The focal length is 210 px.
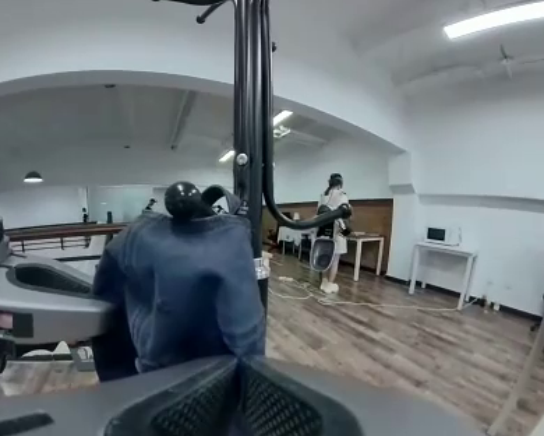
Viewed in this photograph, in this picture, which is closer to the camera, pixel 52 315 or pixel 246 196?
pixel 52 315

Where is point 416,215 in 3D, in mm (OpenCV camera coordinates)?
(2294, -97, 3122)

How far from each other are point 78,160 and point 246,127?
5.909 meters

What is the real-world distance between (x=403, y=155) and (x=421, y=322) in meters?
2.420

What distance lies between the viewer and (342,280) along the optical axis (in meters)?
3.432

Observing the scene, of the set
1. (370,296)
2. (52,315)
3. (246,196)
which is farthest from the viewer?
(370,296)

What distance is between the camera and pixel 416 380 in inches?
42.57

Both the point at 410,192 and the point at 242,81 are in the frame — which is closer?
the point at 242,81

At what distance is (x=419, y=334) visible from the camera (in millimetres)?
1691

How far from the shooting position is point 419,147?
117.84 inches

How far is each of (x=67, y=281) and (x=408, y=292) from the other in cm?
370.9

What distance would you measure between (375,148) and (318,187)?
5.329ft

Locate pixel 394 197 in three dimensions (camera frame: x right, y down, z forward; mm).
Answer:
(2075, -387, 3460)

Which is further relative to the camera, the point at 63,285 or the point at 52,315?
the point at 63,285

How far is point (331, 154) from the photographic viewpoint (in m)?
4.653

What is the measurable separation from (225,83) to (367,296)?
2.958 metres

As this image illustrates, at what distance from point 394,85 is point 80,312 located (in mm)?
4121

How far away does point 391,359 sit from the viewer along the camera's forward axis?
1340 millimetres

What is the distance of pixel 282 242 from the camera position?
558.3 centimetres

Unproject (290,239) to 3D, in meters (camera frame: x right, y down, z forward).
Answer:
(0.487, 0.544, 5.389)

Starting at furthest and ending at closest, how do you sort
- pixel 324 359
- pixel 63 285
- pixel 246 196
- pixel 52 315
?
pixel 324 359, pixel 246 196, pixel 63 285, pixel 52 315

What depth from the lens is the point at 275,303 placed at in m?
2.343

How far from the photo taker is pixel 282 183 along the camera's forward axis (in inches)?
235.38
